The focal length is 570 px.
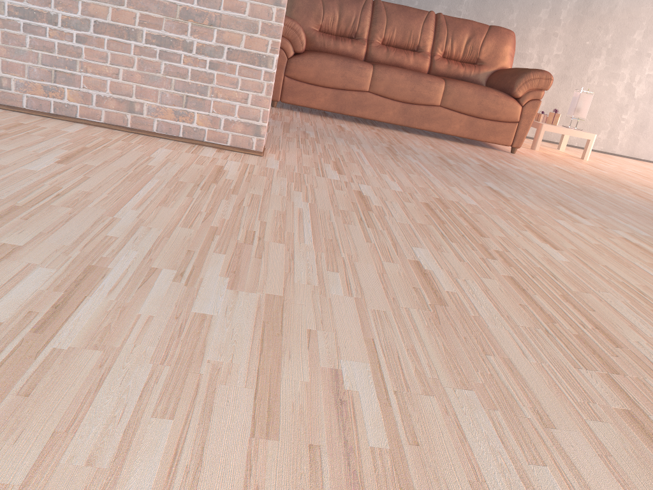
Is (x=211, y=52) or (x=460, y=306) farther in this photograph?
(x=211, y=52)

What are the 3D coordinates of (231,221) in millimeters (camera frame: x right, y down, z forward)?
(-258, -65, 1540)

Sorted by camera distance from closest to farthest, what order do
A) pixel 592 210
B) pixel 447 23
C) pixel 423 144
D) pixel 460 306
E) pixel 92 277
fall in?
pixel 92 277 → pixel 460 306 → pixel 592 210 → pixel 423 144 → pixel 447 23

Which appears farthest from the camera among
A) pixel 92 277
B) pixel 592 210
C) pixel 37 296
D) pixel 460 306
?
pixel 592 210

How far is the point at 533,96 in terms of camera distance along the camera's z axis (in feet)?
14.2

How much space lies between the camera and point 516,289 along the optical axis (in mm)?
1465

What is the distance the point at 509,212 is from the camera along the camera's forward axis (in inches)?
93.0

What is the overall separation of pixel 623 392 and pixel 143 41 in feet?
6.80

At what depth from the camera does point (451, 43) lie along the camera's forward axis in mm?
4832

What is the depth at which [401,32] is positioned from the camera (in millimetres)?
4772

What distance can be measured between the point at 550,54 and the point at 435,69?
74.2 inches

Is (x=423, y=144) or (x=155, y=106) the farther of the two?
(x=423, y=144)

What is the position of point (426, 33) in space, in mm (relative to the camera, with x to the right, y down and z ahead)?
(852, -1793, 4796)

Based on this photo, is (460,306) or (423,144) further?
(423,144)

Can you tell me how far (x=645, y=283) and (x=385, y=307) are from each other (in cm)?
103

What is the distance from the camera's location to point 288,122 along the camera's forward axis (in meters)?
3.62

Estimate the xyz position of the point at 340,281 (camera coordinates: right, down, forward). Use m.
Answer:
(0.03, 0.08, 1.29)

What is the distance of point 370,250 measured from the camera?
1.54m

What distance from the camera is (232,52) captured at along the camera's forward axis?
2.29m

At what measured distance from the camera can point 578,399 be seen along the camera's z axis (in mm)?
992

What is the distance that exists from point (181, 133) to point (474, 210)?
49.6 inches

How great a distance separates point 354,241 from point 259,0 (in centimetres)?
121

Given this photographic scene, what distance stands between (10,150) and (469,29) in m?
4.11
